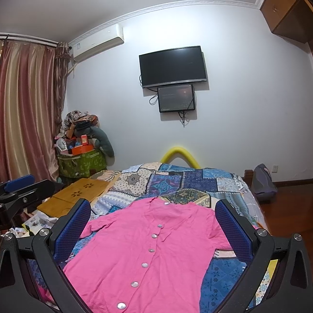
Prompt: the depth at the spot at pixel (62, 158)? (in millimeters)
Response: It's 1690 mm away.

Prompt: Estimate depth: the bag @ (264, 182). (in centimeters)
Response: The depth is 124 cm.

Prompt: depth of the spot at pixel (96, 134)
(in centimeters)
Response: Close to 176 cm.

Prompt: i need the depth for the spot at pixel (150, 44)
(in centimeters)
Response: Roughly 147 cm from the viewpoint.

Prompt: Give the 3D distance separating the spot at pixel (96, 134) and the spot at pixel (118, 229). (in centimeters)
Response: I'd say 157 cm.

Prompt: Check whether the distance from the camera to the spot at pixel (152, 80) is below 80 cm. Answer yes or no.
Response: no

